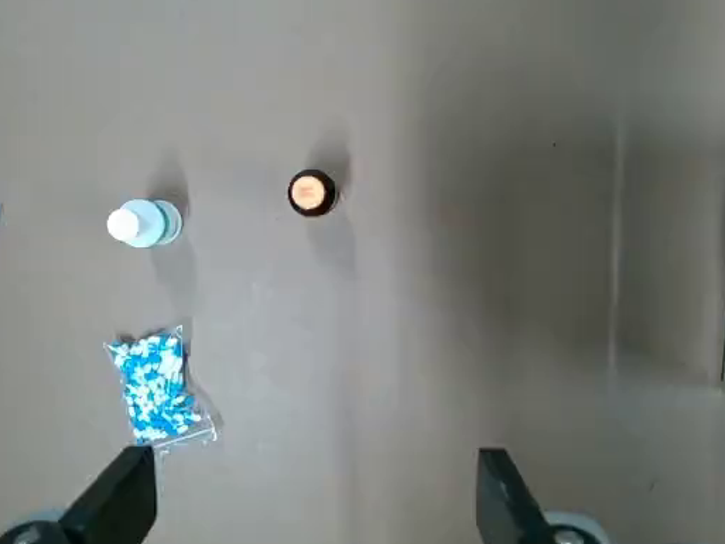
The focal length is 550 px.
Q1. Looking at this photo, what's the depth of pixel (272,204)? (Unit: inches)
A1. That's 22.9 inches.

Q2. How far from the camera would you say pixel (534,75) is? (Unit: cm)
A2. About 56.7 centimeters.

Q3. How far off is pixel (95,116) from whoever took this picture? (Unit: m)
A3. It's about 0.570 meters away.

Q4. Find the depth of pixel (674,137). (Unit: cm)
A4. Roughly 57.4 centimeters from the viewpoint.

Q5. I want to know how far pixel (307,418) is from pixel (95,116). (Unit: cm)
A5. Around 39.6 centimeters.

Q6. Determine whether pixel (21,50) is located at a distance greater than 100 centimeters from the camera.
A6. no

